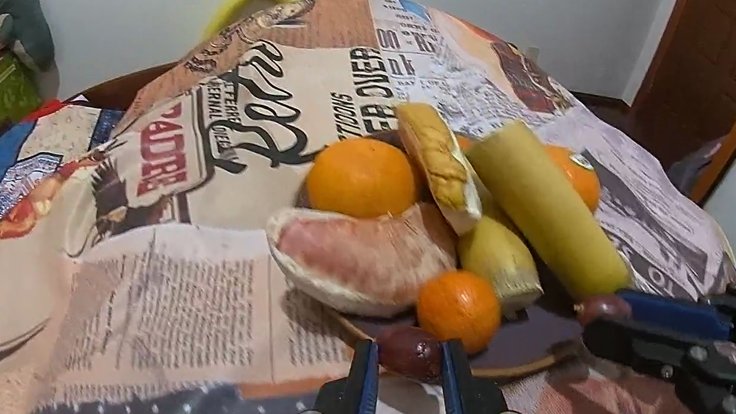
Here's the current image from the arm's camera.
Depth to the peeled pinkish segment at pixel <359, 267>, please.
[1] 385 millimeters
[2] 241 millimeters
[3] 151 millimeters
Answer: 3
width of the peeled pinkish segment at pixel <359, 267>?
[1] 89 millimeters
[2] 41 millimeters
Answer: 2
